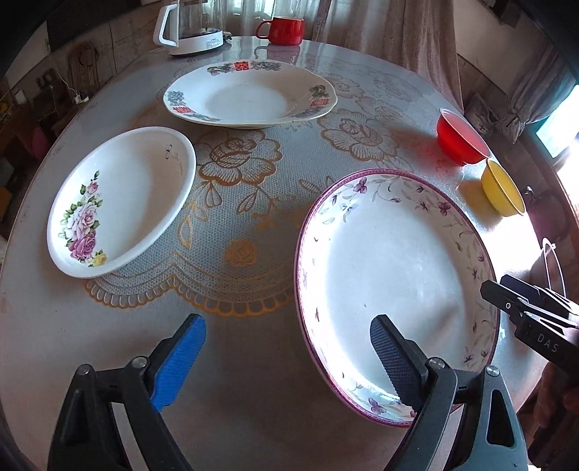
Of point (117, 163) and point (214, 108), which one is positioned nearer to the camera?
point (117, 163)

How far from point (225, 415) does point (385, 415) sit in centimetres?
9.6

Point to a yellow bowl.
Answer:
(503, 188)

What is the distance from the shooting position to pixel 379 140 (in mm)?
238

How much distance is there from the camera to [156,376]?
0.060m

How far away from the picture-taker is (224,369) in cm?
12.0

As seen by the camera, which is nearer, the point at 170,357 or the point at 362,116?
the point at 170,357

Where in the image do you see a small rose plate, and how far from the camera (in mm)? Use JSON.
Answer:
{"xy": [122, 199], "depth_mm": 151}

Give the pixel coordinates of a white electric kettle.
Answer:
(188, 28)

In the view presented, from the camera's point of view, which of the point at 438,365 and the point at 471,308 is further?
the point at 471,308

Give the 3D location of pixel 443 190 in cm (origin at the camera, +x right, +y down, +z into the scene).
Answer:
(19.8, -7.9, 22.2)

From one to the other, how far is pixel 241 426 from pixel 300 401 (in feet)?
0.134

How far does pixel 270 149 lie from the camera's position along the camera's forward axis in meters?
0.199

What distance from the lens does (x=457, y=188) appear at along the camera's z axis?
9.19 inches

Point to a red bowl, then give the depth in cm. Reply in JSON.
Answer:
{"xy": [460, 137], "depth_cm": 21.4}

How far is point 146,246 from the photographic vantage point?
0.115 meters

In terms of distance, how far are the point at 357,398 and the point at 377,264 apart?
95 mm

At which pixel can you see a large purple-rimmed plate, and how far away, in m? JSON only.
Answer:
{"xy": [394, 268], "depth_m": 0.158}

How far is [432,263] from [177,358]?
200 millimetres

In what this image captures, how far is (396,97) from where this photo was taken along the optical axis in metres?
0.327

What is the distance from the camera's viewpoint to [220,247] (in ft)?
0.497

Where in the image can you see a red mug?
(282,28)

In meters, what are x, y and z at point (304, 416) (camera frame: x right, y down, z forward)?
(0.010, 0.103, 0.112)
